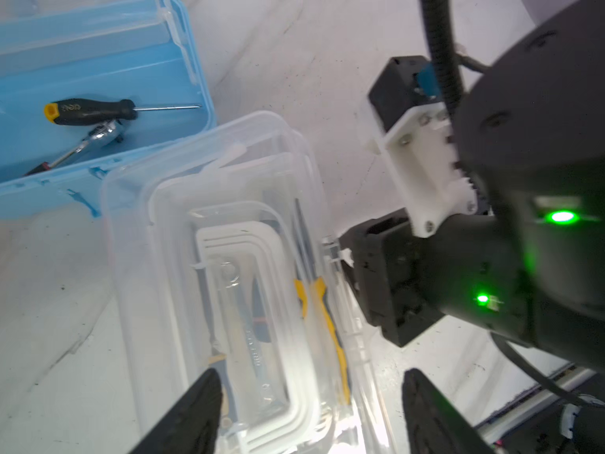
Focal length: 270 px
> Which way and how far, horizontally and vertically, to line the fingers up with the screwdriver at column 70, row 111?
Left 0.271 m; up 0.069 m.
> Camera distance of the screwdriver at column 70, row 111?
0.293 m.
